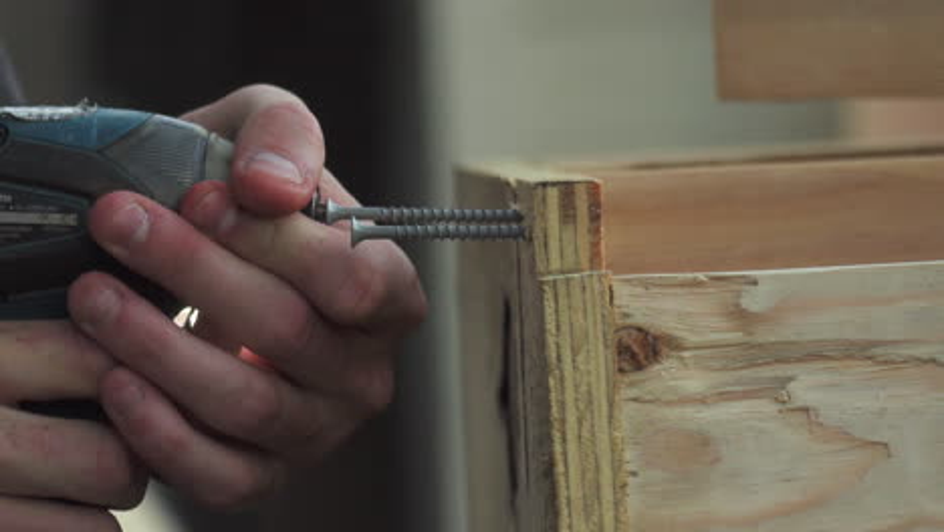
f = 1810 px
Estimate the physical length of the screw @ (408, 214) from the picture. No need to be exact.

5 cm.

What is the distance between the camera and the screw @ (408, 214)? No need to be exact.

Roughly 40 cm from the viewpoint.

